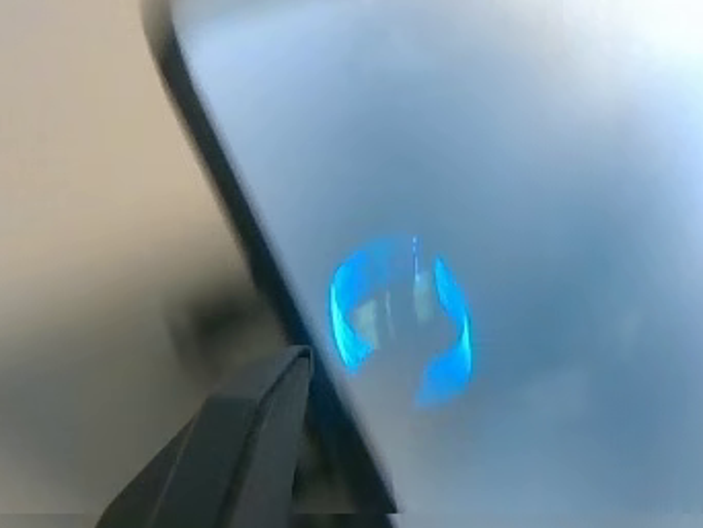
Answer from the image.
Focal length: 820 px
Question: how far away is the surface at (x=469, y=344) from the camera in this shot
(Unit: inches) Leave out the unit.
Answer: 7.3

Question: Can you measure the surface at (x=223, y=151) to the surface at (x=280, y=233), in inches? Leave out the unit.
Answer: 0.8

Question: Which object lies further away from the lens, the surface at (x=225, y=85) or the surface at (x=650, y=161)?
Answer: surface at (x=650, y=161)

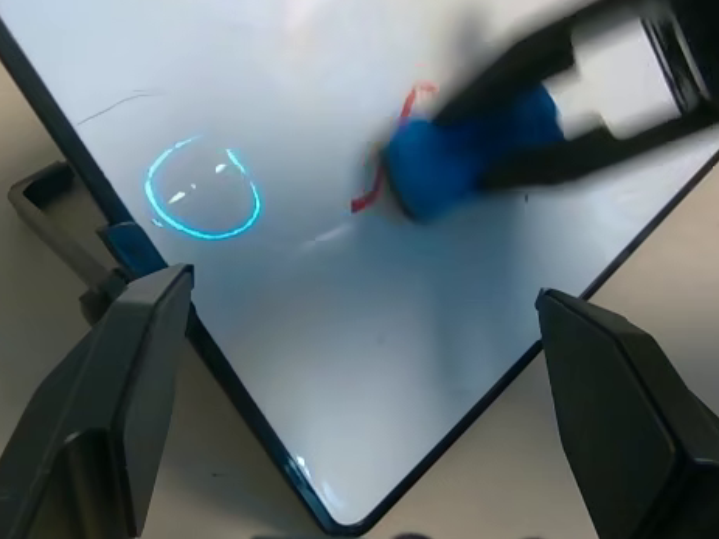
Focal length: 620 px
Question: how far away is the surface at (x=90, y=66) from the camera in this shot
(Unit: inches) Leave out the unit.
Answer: 5.3

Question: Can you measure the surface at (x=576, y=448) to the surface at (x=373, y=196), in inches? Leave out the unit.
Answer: 4.0

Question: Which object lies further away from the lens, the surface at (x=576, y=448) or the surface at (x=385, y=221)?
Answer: surface at (x=385, y=221)

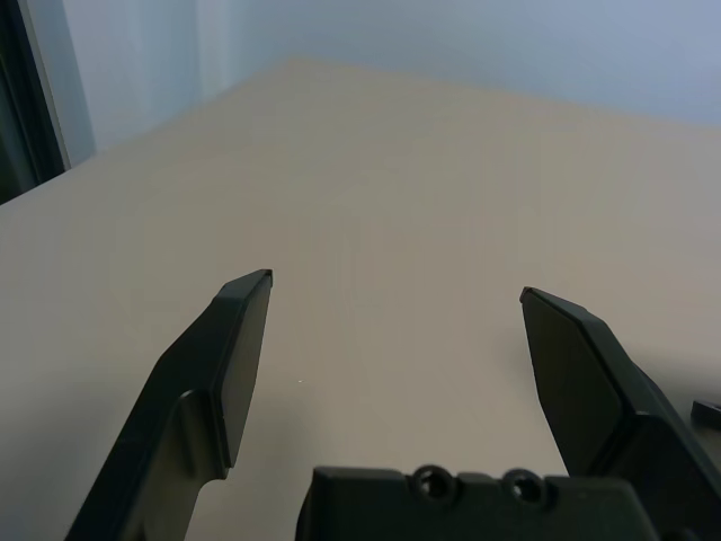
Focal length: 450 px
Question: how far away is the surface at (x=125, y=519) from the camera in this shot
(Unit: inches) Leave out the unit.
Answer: 2.2

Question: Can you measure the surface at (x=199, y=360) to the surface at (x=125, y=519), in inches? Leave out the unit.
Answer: 1.2

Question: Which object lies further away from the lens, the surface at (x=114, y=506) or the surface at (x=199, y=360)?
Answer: surface at (x=199, y=360)

